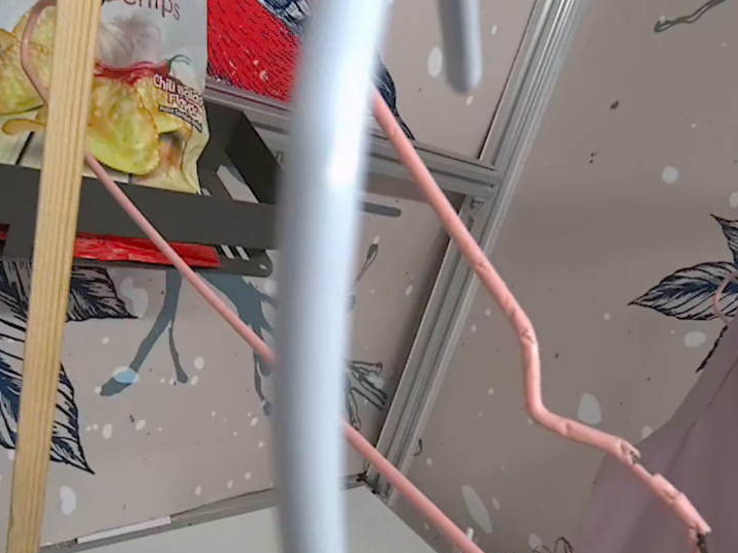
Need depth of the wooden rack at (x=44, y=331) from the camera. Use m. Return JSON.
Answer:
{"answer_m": 0.234}
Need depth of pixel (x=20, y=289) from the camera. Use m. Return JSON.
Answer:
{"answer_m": 0.591}
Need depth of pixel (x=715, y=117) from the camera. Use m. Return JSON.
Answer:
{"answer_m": 0.741}
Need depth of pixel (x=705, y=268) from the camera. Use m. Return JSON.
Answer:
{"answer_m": 0.734}
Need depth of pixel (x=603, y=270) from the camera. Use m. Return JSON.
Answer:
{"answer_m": 0.807}
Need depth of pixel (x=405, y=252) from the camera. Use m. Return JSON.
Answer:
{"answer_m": 0.901}
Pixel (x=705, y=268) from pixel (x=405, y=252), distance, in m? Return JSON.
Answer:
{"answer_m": 0.339}
